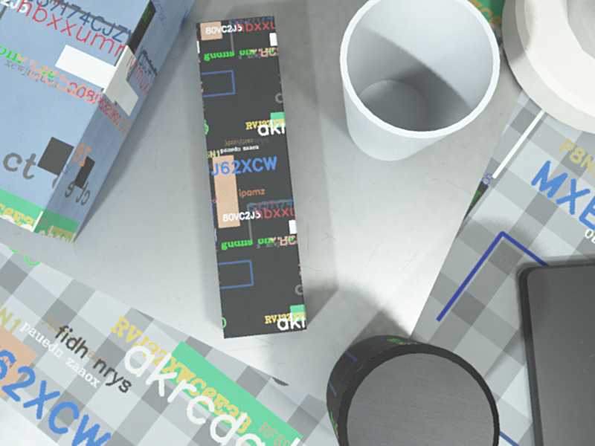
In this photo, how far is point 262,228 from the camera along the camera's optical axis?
1.273ft

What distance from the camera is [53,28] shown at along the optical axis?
0.37 m

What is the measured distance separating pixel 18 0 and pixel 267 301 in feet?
0.71

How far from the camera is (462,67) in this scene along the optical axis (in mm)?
370

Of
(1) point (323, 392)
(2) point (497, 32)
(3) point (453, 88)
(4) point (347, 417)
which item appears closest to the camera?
(4) point (347, 417)

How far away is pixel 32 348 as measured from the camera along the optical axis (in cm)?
41.8

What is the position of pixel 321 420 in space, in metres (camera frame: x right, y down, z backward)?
(0.015, 0.120, -0.415)

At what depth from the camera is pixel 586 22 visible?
390 millimetres

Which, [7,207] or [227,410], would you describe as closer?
[7,207]

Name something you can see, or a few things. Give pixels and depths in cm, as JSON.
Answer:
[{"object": "cup", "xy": [415, 73], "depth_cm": 41.7}]

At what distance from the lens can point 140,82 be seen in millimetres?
415

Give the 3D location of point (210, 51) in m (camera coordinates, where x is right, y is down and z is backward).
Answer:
(-0.051, -0.101, -0.401)

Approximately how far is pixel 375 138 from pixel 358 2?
129 millimetres

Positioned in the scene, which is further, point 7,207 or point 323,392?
point 323,392

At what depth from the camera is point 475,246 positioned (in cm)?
42.9

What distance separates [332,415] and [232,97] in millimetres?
187

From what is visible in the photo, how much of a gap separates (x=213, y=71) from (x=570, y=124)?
22.6 centimetres

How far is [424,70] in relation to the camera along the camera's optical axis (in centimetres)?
40.8
